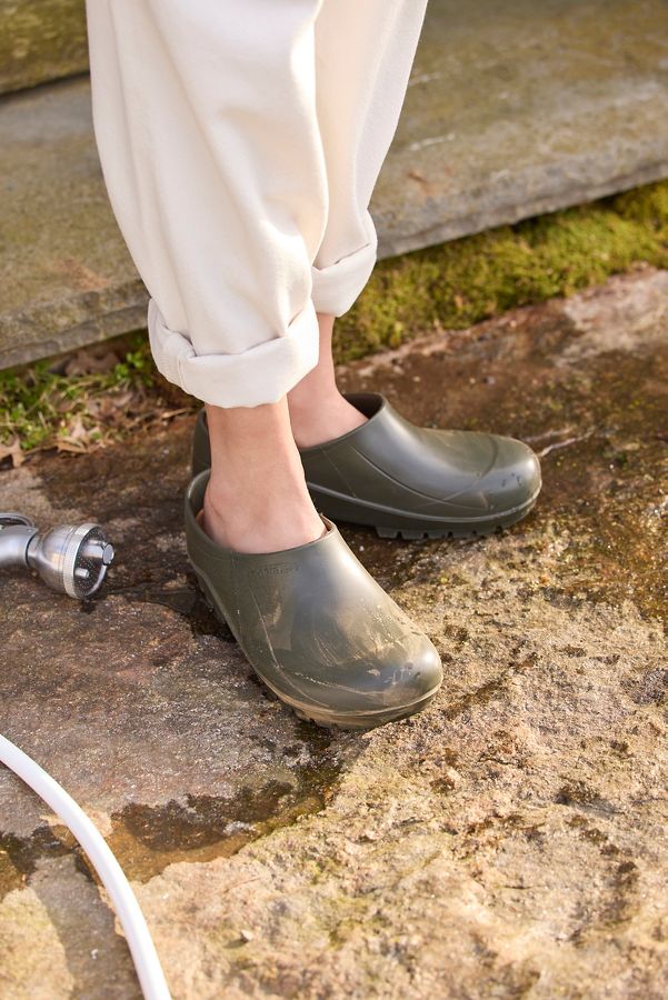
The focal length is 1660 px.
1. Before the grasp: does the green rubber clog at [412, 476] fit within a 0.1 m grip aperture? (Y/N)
Y
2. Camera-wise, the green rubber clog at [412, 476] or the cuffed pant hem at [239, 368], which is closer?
The cuffed pant hem is closest.
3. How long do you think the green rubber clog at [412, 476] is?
That's around 27.6 cm.
